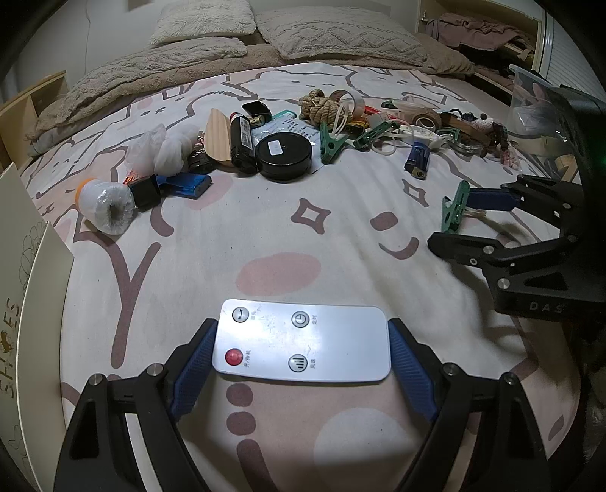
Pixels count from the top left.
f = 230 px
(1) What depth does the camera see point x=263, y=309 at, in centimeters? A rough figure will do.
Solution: approximately 11 cm
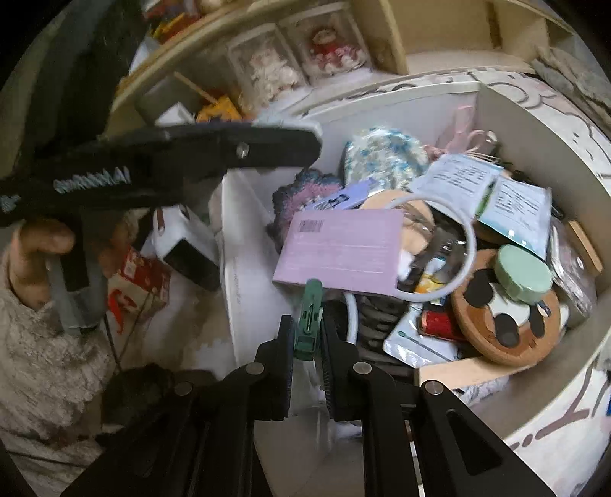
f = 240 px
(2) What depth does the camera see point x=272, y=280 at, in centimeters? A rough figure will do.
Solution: approximately 19 cm
